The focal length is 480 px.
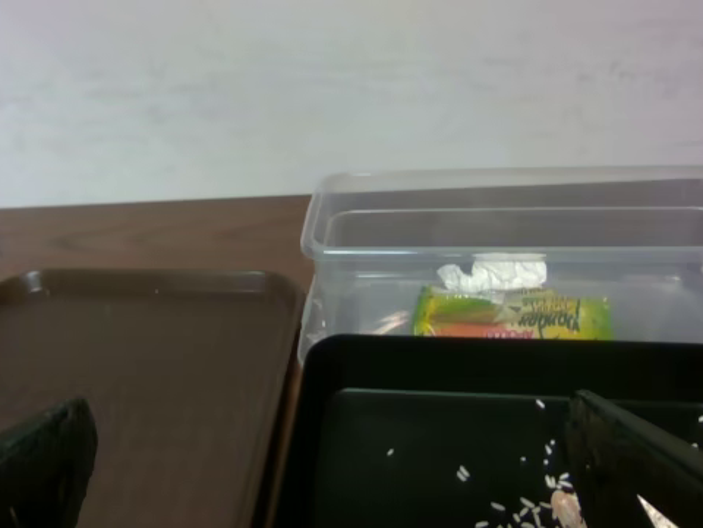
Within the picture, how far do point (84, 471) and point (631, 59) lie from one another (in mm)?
629

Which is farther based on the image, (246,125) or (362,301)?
(246,125)

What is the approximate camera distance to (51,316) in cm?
39.8

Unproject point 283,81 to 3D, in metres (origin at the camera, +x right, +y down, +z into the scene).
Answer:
(-0.078, -0.208, 0.537)

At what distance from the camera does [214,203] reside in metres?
0.60

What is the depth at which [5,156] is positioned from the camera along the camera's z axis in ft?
1.88

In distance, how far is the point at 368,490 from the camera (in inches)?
10.34

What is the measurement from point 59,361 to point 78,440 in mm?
319

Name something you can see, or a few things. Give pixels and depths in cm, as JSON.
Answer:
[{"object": "wrapper", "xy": [516, 311], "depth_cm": 33.1}, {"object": "pale wall", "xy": [293, 88], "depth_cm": 54.3}]

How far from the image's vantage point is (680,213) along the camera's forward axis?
38.3 cm

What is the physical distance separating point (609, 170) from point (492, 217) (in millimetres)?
95

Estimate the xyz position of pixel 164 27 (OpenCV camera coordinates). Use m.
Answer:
(-0.205, -0.259, 0.504)

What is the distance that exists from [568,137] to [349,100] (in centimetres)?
26.6

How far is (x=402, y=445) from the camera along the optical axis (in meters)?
0.29

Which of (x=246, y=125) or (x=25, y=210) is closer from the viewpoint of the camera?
(x=246, y=125)

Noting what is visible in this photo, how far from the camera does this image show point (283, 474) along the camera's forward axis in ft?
0.77

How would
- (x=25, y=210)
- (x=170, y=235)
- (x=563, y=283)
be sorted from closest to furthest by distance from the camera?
1. (x=563, y=283)
2. (x=170, y=235)
3. (x=25, y=210)

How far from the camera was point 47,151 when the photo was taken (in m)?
0.57
